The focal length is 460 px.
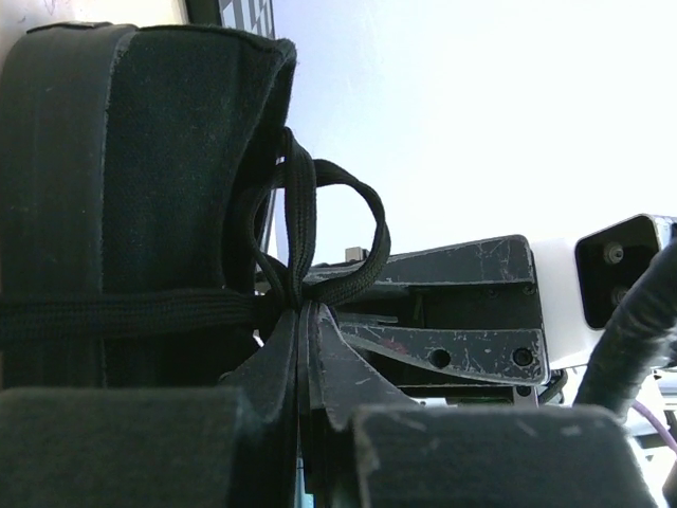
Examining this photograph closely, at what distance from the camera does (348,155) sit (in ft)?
2.33

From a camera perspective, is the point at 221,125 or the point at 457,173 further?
the point at 457,173

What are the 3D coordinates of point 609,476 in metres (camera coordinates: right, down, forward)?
(0.019, 0.015, 0.033)

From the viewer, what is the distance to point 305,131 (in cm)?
69.1

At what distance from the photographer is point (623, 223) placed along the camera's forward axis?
194mm

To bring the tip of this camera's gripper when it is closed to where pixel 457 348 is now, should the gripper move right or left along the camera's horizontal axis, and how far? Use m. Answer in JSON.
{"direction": "right", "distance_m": 0.059}

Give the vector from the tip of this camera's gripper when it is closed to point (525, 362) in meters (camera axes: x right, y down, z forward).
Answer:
(0.087, 0.025, 0.044)

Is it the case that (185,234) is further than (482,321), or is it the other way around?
(482,321)

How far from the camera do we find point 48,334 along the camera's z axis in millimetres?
97

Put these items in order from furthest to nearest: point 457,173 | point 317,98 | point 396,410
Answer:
point 457,173
point 317,98
point 396,410

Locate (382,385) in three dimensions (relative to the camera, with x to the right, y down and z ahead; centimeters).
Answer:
(0.8, 2.5, 8.7)

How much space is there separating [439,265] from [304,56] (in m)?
0.53

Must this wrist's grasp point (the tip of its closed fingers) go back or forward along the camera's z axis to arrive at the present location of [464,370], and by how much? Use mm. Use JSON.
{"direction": "forward", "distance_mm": 40}

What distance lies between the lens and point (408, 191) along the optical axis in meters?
0.74

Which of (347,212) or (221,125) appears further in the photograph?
(347,212)

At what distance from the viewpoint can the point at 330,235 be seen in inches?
29.67

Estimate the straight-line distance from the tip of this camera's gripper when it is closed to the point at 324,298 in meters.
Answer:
0.007

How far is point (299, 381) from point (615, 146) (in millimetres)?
763

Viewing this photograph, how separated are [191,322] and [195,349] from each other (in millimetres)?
17

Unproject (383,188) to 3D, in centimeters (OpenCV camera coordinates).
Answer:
(7.0, -10.4, 73.6)

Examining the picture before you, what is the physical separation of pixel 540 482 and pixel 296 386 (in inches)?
2.33

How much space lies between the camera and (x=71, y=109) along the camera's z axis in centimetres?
10.7

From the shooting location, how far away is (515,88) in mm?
670

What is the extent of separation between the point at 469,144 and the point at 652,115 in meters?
0.26

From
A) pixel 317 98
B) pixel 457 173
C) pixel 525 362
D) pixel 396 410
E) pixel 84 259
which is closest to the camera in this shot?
pixel 396 410

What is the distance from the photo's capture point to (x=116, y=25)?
12.0 cm

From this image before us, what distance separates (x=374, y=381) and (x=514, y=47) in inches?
26.75
